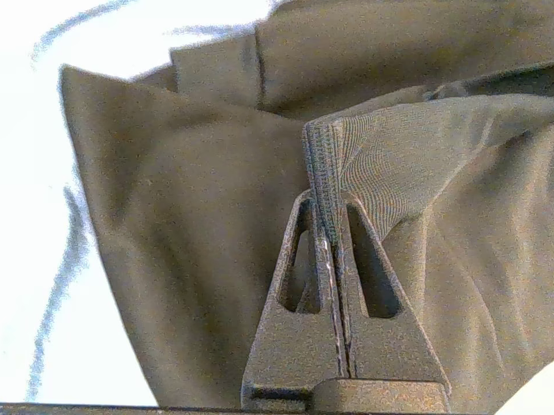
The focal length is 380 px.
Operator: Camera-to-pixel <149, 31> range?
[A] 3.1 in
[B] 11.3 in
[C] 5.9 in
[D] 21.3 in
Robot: [B]
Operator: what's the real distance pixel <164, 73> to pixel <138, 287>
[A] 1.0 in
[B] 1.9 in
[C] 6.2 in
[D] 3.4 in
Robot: [C]
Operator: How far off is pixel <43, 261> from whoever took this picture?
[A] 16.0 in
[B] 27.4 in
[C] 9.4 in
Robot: [C]
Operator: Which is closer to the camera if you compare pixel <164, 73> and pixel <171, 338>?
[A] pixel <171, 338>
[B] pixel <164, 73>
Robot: [A]
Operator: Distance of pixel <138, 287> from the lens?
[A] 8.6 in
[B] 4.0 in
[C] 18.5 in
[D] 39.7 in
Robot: [A]
